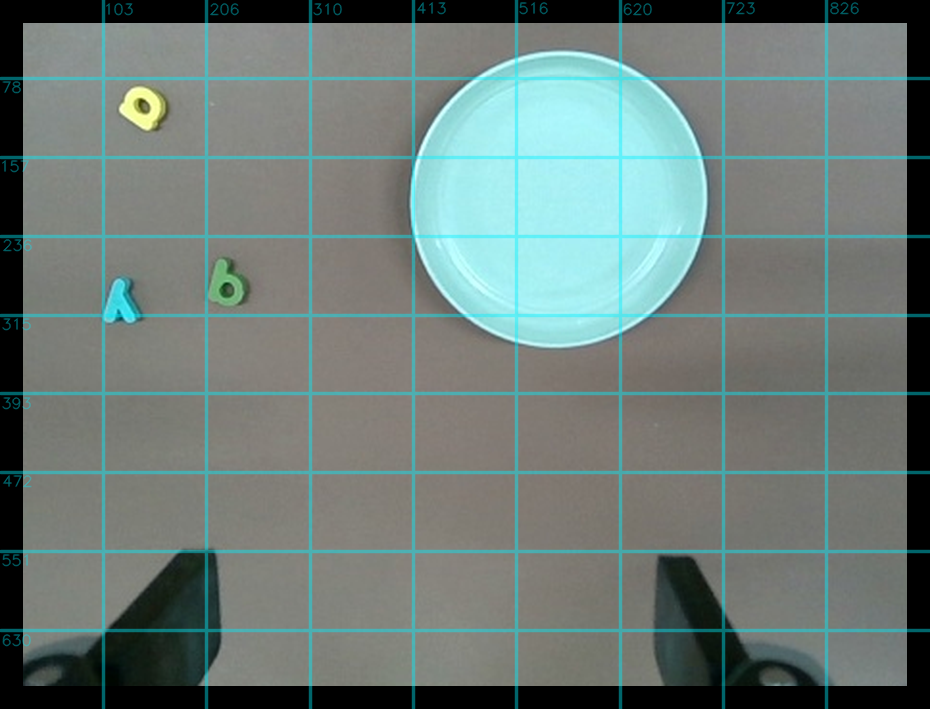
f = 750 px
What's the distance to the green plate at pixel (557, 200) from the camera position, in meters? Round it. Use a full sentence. The distance from the camera to the green plate at pixel (557, 200) is 0.52 m.
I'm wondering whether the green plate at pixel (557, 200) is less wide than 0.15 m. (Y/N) N
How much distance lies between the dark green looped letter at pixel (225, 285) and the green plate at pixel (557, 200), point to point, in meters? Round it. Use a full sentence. Measured point to point, the dark green looped letter at pixel (225, 285) and the green plate at pixel (557, 200) are 0.25 m apart.
